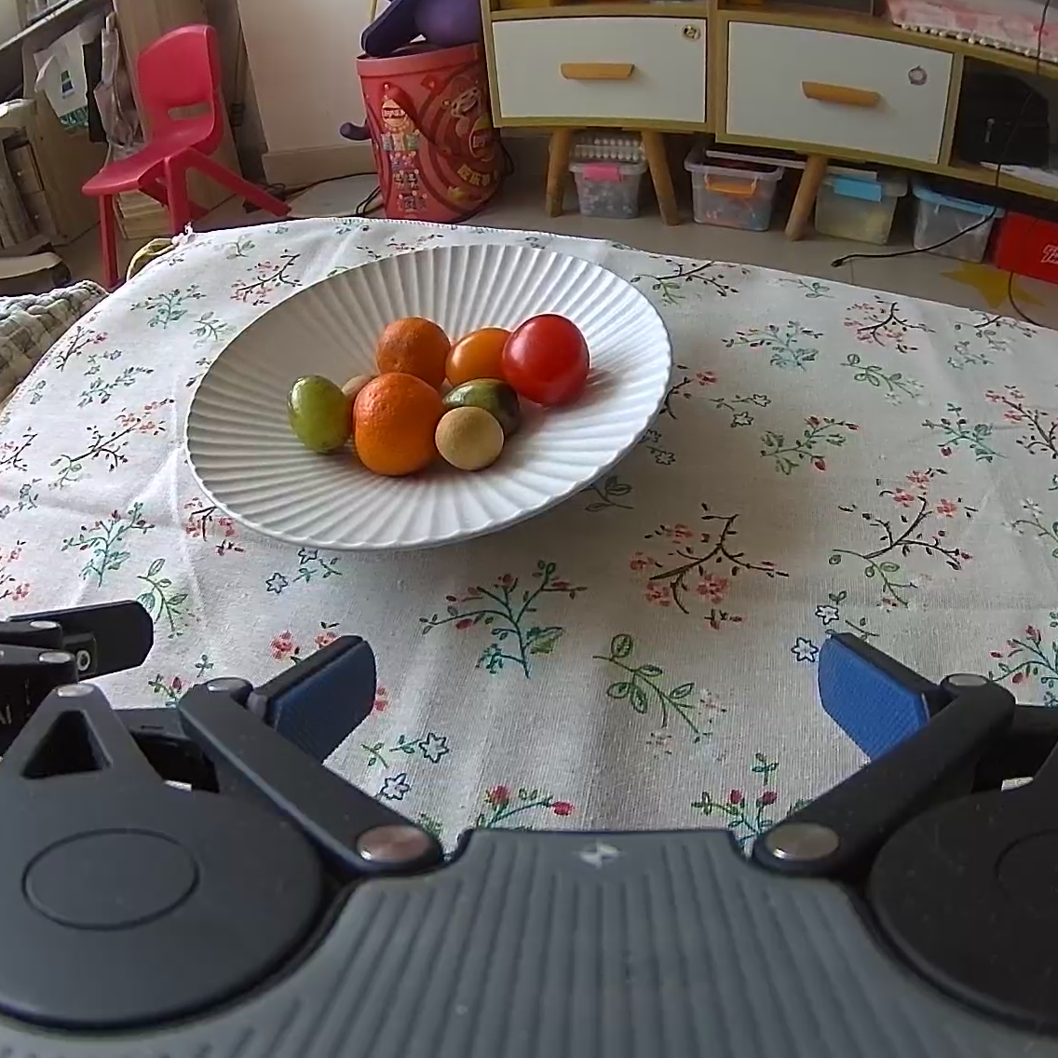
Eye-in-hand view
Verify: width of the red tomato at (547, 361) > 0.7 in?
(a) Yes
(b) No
(a) Yes
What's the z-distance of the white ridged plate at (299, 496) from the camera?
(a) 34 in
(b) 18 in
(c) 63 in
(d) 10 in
(d) 10 in
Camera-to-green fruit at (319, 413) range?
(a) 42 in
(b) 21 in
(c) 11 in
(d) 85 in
(c) 11 in
